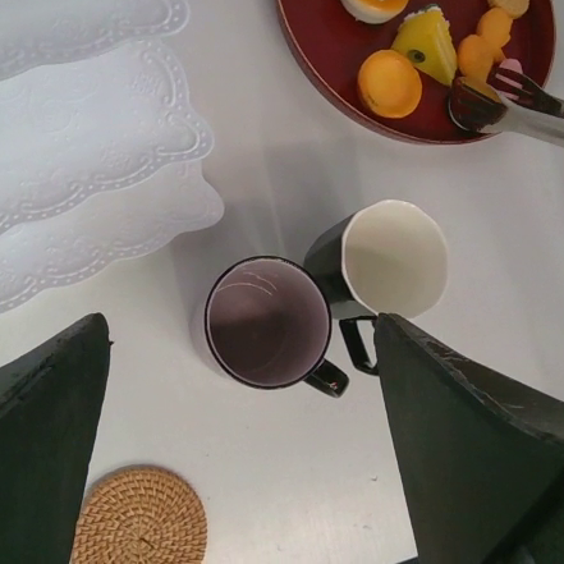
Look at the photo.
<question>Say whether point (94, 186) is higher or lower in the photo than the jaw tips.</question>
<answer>higher</answer>
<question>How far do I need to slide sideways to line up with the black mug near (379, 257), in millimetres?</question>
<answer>right: 97</answer>
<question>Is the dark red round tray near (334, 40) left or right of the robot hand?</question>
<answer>right</answer>
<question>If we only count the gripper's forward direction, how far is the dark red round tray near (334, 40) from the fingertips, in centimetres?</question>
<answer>40.2</answer>
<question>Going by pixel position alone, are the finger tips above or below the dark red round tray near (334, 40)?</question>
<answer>below</answer>
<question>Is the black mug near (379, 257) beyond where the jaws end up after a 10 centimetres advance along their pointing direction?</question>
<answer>yes</answer>
